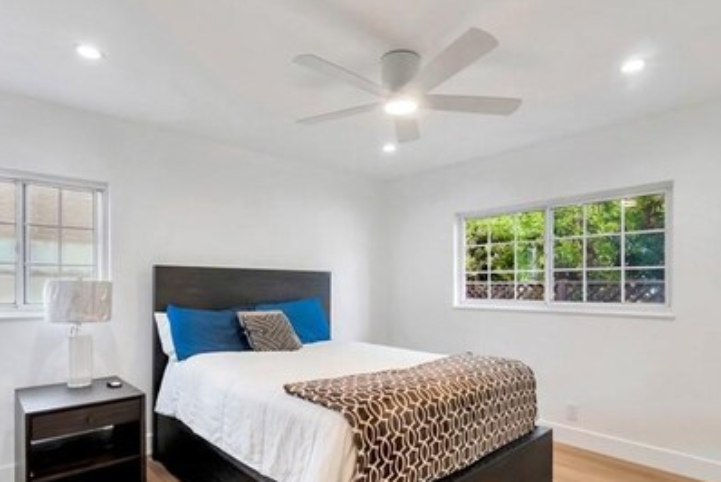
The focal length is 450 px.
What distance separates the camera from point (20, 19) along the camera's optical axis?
2.07 meters

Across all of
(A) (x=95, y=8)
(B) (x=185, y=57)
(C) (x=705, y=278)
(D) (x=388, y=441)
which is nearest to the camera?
(D) (x=388, y=441)

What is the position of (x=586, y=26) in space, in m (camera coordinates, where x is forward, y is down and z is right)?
(2.13, -0.93, 1.00)

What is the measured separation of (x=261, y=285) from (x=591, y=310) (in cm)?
260

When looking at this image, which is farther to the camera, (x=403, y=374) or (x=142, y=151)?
(x=142, y=151)

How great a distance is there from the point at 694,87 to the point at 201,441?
349 cm

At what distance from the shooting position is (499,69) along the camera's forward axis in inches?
99.2

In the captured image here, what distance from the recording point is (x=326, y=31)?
2.13 m

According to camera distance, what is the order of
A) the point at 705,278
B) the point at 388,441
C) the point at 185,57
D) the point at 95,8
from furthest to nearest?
the point at 705,278, the point at 185,57, the point at 95,8, the point at 388,441

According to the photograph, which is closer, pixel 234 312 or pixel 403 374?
pixel 403 374

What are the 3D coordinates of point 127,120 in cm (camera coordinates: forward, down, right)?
(323, -81, -162)

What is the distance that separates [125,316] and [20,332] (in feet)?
1.98

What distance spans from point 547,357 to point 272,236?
8.29 feet

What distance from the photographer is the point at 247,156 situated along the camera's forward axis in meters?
3.91

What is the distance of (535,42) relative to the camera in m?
2.26

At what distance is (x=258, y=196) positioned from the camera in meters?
3.95

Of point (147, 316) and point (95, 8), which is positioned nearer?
point (95, 8)

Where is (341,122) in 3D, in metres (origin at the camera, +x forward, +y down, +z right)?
(3.31, -0.81, -0.14)

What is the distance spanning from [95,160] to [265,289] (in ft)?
5.00

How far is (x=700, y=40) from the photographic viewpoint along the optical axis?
226 centimetres

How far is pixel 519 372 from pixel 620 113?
1.91 metres

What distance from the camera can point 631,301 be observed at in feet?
10.7

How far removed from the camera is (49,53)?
92.3 inches
